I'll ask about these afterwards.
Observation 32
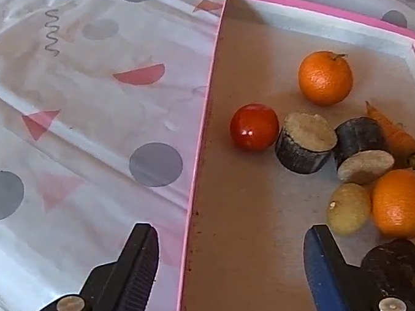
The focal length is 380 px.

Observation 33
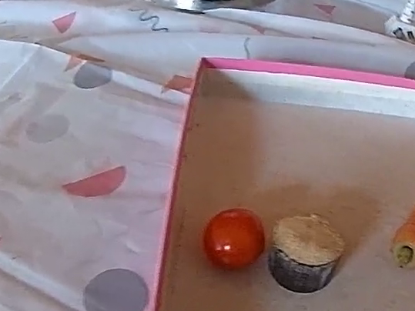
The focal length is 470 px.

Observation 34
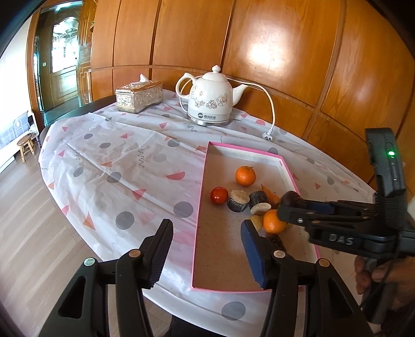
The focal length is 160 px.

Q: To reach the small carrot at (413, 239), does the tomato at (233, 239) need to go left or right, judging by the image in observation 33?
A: right
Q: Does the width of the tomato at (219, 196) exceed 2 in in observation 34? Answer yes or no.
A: no
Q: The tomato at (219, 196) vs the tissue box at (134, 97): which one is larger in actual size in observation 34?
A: the tissue box
